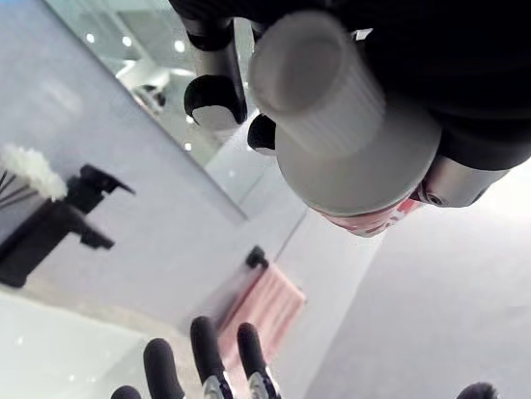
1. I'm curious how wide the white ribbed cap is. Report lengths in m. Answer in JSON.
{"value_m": 0.024}
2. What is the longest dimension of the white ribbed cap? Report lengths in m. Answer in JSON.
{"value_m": 0.035}
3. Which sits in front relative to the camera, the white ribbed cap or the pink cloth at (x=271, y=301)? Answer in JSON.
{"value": "white ribbed cap"}
